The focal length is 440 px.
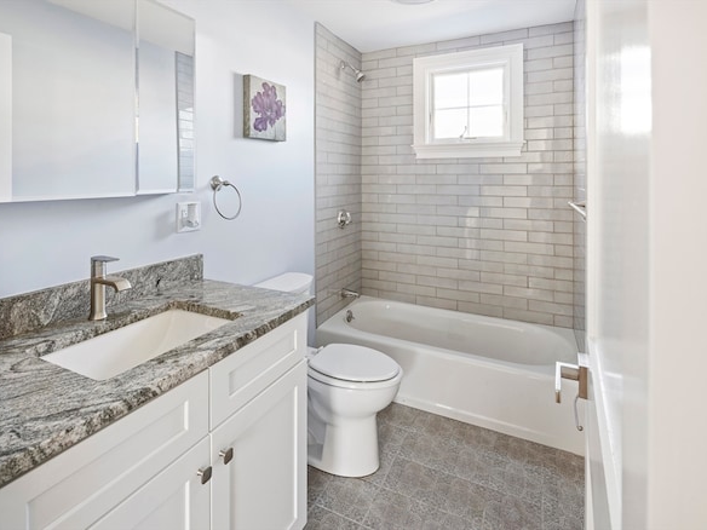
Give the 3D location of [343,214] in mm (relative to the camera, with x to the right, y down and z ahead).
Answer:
(-77, -376, 3277)

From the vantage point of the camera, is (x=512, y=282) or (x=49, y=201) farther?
(x=512, y=282)

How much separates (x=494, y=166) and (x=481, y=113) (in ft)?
1.32

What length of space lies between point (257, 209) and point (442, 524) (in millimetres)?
1706

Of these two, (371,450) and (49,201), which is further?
(371,450)

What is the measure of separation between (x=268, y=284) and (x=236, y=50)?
117cm

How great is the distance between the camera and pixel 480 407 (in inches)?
99.2

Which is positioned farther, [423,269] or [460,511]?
[423,269]

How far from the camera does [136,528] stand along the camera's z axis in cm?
94

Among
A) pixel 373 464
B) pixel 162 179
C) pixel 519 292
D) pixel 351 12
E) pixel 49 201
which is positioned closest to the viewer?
pixel 49 201

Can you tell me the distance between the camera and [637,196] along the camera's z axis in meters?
0.38

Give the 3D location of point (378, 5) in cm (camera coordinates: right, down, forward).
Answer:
(15, -152, 257)

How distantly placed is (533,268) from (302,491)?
2.24m

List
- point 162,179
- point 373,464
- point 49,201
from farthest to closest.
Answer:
point 373,464 → point 162,179 → point 49,201

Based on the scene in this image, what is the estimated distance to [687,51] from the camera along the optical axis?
29 centimetres

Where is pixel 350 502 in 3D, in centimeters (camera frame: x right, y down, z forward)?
(-1, 103, 190)

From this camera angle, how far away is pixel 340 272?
3.33m

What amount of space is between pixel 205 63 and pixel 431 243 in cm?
208

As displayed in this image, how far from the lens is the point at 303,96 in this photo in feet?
8.79

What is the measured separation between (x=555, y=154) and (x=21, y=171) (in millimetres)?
2900

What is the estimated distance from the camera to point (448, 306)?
134 inches

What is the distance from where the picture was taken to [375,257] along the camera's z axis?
12.0 feet

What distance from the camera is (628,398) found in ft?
1.36
